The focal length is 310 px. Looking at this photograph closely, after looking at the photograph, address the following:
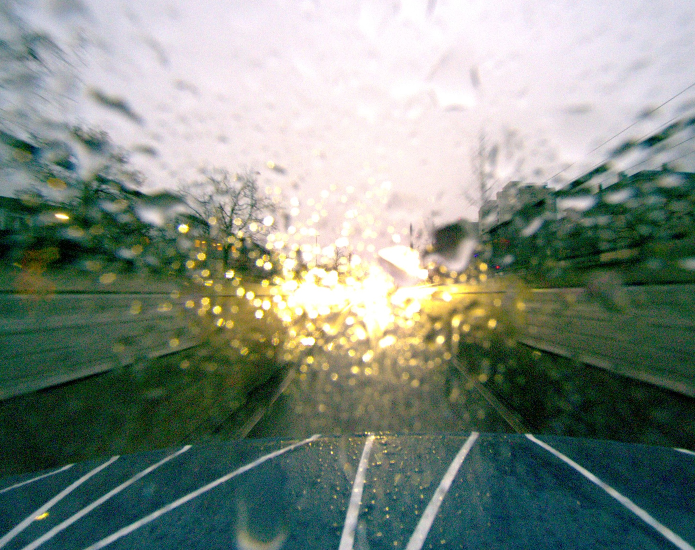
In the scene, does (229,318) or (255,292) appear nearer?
(229,318)

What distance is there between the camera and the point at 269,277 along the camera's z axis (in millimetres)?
8841

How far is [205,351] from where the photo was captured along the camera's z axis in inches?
200

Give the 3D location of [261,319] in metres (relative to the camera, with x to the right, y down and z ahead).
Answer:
(-2.01, 1.07, 7.48)

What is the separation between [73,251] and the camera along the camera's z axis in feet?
40.6

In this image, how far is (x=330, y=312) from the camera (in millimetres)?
15828

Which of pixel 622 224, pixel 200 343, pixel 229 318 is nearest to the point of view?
pixel 200 343

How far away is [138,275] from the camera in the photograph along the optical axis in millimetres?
18236

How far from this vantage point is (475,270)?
6901 mm

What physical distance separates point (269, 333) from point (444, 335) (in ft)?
15.7

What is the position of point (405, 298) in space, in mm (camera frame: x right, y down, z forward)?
(4307, 1712, 22015)

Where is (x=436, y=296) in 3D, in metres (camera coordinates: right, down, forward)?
(3.16, 0.77, 10.50)

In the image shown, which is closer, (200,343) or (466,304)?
(200,343)

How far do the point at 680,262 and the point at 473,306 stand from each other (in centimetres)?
4866

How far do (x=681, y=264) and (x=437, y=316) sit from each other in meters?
46.8

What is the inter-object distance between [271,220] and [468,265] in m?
34.0

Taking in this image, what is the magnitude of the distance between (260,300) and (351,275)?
99.2 feet

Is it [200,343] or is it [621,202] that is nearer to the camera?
[200,343]

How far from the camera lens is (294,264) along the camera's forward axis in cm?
1108

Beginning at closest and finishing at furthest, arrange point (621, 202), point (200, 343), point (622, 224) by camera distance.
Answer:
point (200, 343) → point (621, 202) → point (622, 224)

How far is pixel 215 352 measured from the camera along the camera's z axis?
535 centimetres

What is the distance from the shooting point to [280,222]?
133ft

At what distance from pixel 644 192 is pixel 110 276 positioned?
197 ft
